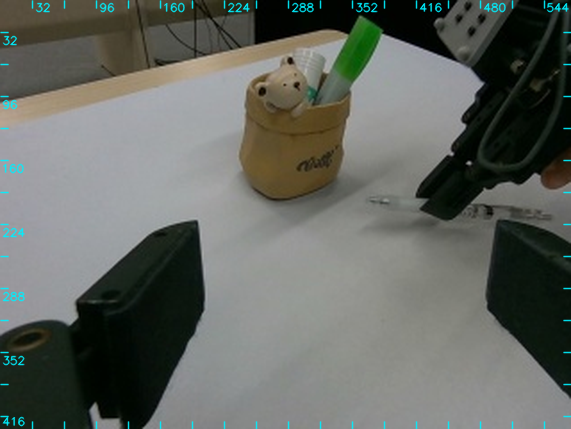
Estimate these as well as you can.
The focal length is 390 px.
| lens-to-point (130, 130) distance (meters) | 0.373 |
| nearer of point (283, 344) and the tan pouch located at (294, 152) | point (283, 344) |
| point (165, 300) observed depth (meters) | 0.079 |
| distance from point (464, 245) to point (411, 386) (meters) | 0.125 |
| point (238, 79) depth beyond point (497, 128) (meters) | 0.247 |
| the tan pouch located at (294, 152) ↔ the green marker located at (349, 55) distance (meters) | 0.079 |
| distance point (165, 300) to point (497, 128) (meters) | 0.224 |
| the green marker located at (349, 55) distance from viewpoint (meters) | 0.273 |
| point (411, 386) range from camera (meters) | 0.199 |
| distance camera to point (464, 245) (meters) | 0.280 |
